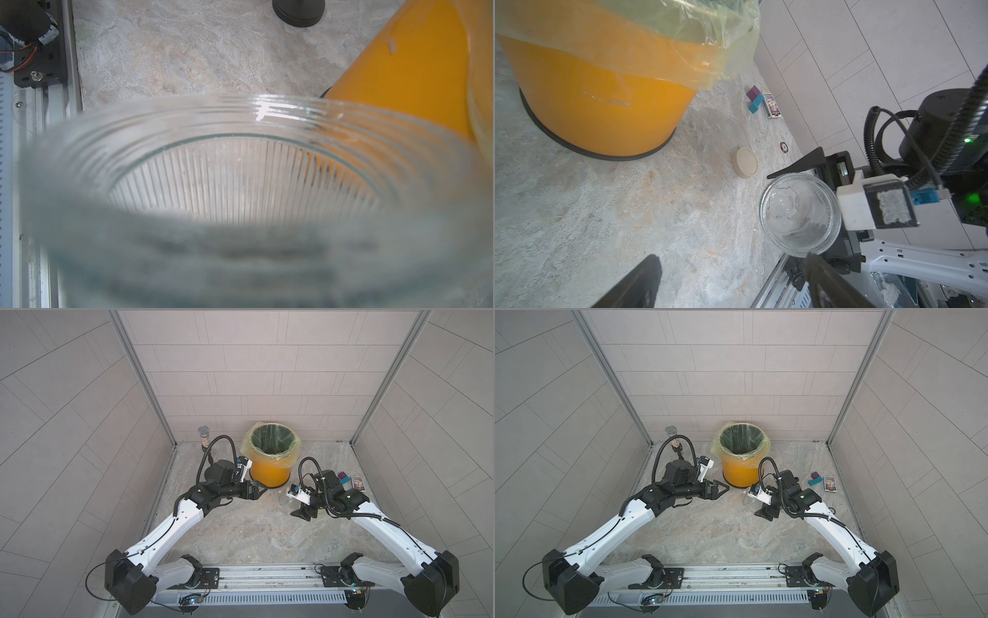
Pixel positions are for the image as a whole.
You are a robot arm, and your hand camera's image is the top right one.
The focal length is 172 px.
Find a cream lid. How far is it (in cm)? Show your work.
Location: (745, 166)
Edge pixels: (740, 147), (749, 177)
Size in pixels = sqrt((749 - 740)^2 + (177 - 147)^2) = 31 px
True size: about 7.8 cm
Depth = focal length * true size / size in pixels = 172 * 7.8 / 31 = 43.3 cm
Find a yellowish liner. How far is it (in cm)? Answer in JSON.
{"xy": [681, 31], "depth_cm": 12.6}
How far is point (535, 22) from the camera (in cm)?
11.0
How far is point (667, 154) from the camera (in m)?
0.351
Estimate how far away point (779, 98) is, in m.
0.723
